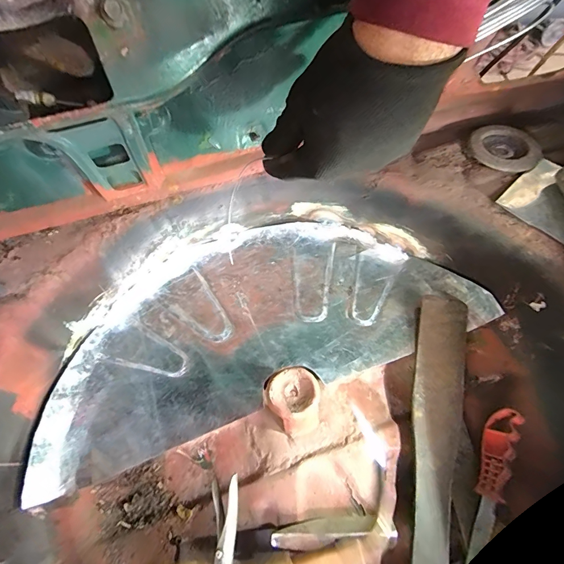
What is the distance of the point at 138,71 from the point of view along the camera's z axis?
225mm

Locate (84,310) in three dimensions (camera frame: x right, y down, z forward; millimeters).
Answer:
(-247, 36, 451)

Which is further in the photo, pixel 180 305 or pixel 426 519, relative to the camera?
pixel 180 305

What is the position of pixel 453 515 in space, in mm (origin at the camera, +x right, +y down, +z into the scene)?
(179, 243, 374)

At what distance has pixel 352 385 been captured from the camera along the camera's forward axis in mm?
447

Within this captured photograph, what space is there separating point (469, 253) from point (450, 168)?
11.2cm

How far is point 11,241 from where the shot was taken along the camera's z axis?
421mm

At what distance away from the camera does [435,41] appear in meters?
0.18

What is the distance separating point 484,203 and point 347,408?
29.5 cm

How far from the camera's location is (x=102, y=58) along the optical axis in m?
0.22

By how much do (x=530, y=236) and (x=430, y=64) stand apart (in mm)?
293

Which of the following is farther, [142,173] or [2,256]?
[2,256]

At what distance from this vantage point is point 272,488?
0.38 metres

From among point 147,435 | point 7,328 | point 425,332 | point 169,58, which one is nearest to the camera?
point 169,58

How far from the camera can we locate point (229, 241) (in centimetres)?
56.7

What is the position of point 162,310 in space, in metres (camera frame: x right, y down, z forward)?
(-0.166, 0.039, 0.501)

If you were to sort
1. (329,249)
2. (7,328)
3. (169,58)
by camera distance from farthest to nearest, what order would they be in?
(329,249), (7,328), (169,58)

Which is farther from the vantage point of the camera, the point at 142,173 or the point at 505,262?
the point at 505,262

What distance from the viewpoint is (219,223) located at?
527mm

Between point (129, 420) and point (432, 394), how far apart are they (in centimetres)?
35.8

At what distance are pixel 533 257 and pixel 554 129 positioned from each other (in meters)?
0.23

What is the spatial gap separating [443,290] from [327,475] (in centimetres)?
28.2

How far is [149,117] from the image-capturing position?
0.33 meters
